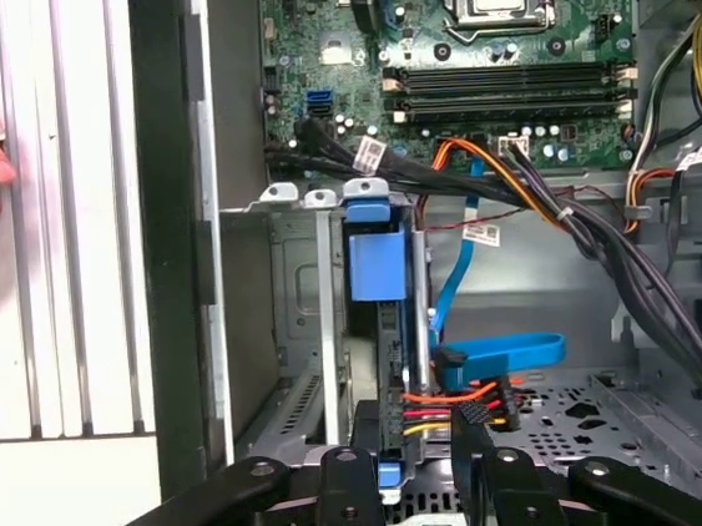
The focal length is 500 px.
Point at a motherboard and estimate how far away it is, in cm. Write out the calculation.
Location: (409, 36)
Opposite edges: (262, 47), (632, 47)
Span in the image = 632 - 262 = 370 px
Actual span ~ 24.5 cm
Distance from the camera = focal length * actual span / span in the image = 500 * 24.5 / 370 = 33.1 cm
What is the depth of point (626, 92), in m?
0.31
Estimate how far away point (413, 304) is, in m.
0.21
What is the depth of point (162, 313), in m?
0.18
